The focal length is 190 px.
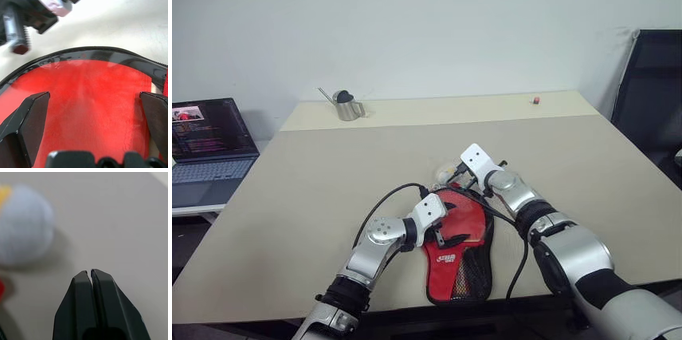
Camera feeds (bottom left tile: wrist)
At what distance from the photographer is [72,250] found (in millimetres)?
183

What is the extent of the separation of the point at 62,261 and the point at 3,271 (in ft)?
0.174

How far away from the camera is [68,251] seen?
0.585ft

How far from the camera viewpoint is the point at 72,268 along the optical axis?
0.559 ft

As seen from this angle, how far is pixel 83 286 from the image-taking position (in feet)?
0.250

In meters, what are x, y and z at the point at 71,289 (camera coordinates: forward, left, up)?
(0.077, 0.005, -0.014)

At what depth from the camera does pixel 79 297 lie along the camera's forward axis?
70 mm

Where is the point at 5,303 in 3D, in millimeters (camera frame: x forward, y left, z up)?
(128, 57, -35)

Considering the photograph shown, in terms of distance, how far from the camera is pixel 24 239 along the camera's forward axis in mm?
120

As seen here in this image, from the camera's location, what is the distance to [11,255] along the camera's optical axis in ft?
0.402

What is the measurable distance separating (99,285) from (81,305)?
0.043 feet

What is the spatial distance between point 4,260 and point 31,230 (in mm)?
29

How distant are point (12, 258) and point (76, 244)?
7.8cm

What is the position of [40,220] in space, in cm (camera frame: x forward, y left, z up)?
(12.3, 3.0, 2.4)

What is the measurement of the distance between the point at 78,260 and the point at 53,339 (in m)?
0.125

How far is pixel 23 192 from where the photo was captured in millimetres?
122

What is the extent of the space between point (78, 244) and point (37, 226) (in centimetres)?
7.4

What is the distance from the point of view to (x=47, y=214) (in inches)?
5.16
